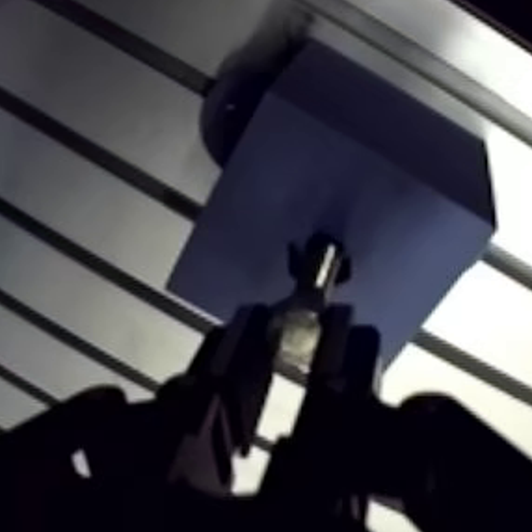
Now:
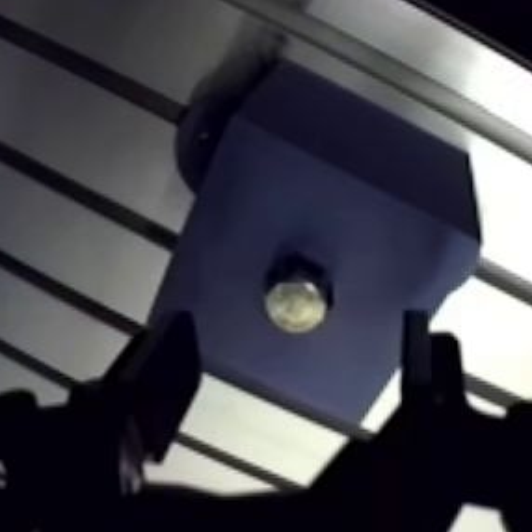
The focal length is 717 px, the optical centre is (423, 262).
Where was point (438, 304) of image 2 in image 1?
[449, 285]
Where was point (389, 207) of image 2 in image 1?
[410, 189]
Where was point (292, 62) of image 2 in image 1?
[320, 42]
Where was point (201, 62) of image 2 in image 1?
[230, 36]
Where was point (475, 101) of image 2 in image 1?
[493, 91]
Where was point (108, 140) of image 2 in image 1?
[132, 106]
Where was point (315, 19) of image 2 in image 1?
[343, 1]
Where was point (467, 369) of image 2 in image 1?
[468, 350]
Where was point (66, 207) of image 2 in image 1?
[85, 169]
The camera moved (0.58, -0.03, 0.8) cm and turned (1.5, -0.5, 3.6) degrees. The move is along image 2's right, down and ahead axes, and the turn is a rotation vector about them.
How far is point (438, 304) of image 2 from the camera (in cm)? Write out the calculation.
Same point in image 1: (449, 285)
Lens distortion: small
Without the rotation = (449, 285) rotated by (-1.5, 0.5, -3.6) degrees = (457, 302)
Disparity in x = 457 - 438 = 19 px
Pixels from centre = 457 - 423 = 34 px
Depth = (focal length * move right - pixels from centre * move ahead) / disparity = (717 * 0.58 - 34 * 0.8) / 19 = (415.86 - 27.2) / 19 = 388.66 / 19 = 20.5 cm
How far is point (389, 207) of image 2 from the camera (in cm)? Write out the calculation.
Same point in image 1: (410, 189)
Lens distortion: small
Without the rotation = (410, 189) rotated by (-1.5, 0.5, -3.6) degrees = (412, 209)
Disparity in x = 412 - 389 = 23 px
Pixels from centre = 412 - 423 = -11 px
Depth = (focal length * move right - pixels from centre * move ahead) / disparity = (717 * 0.58 - (-11) * 0.8) / 23 = (415.86 - (-8.8)) / 23 = 424.66 / 23 = 18.5 cm
